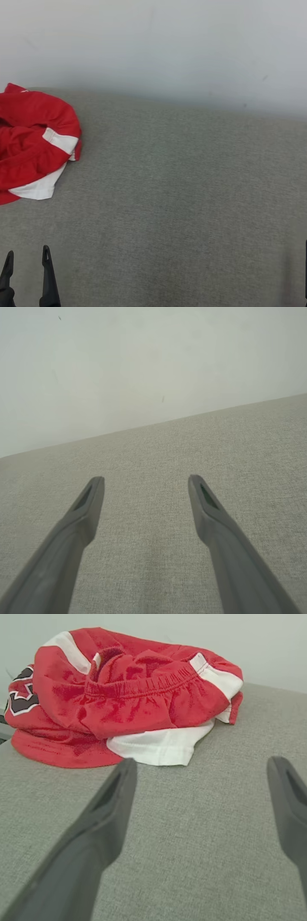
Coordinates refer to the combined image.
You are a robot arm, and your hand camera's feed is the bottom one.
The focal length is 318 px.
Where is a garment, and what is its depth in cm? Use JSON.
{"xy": [120, 696], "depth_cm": 31.6}
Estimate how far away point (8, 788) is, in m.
0.285
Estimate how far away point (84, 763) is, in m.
0.303
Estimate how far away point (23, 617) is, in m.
0.783
